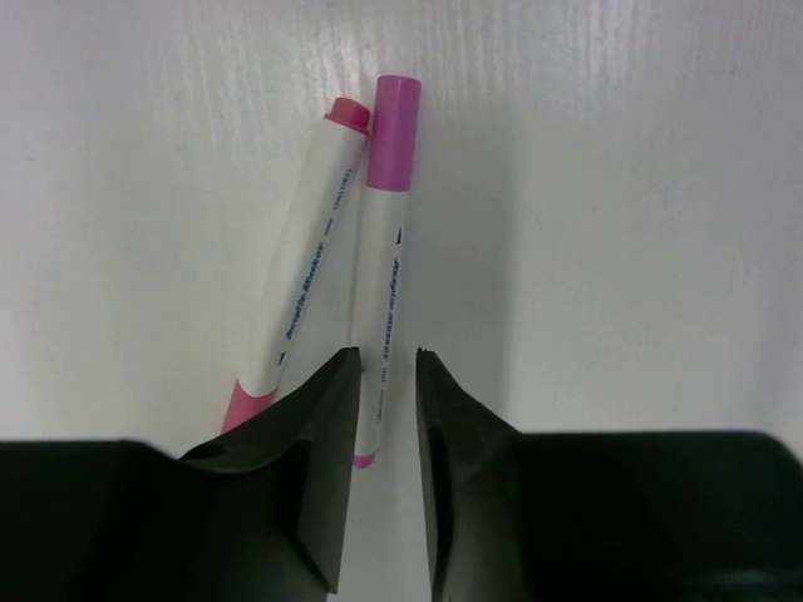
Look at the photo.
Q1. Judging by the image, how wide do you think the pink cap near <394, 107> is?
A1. 12 mm

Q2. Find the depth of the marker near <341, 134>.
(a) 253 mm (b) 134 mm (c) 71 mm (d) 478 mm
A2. b

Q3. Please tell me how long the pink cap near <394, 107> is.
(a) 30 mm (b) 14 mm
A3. a

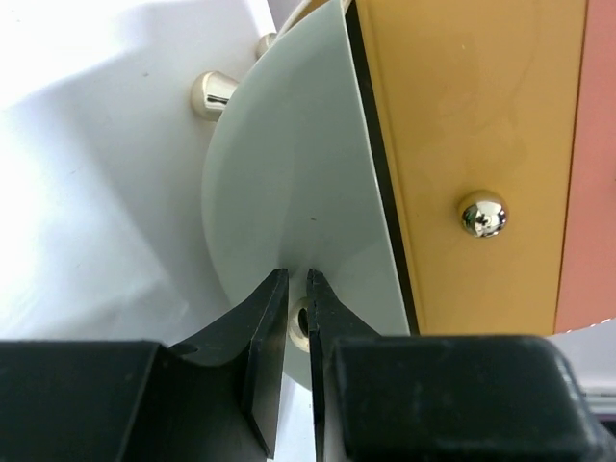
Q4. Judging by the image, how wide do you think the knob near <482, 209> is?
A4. 20 mm

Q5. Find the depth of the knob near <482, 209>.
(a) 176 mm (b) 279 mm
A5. a

